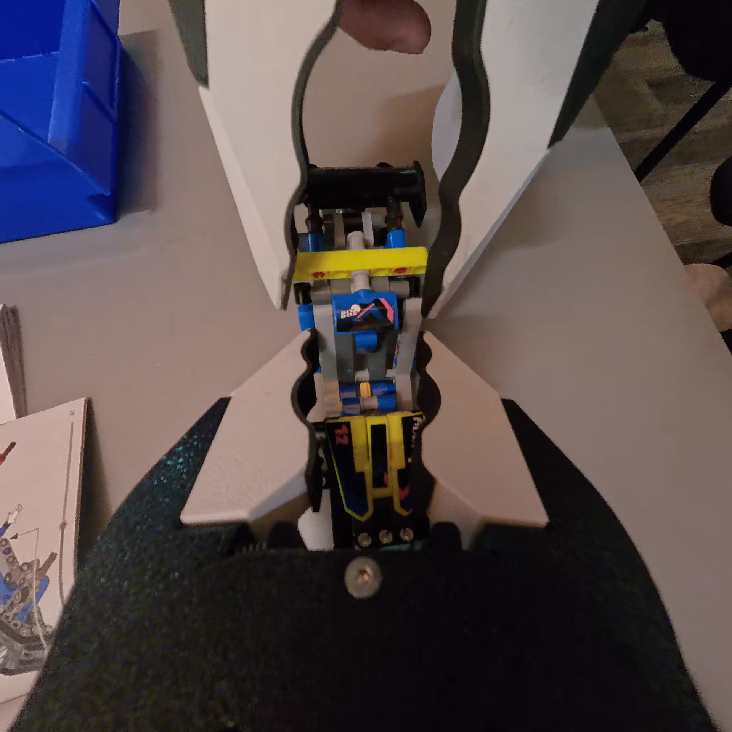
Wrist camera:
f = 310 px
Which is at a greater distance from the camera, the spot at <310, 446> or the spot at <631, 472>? spot at <631, 472>
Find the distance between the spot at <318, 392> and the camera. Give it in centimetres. 17.2
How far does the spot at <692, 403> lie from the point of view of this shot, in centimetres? 16.5
